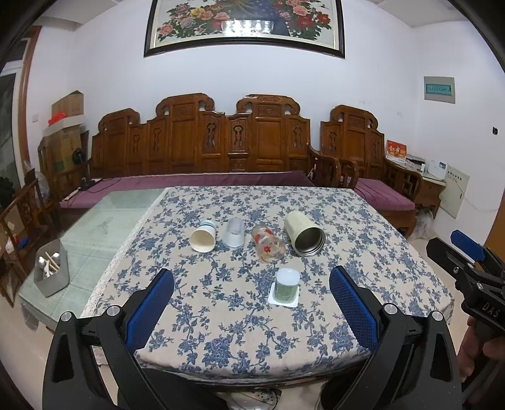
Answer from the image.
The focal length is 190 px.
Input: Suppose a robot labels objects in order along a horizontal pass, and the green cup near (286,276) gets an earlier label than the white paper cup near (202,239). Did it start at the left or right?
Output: right
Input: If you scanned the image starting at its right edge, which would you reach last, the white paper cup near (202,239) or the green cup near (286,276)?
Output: the white paper cup
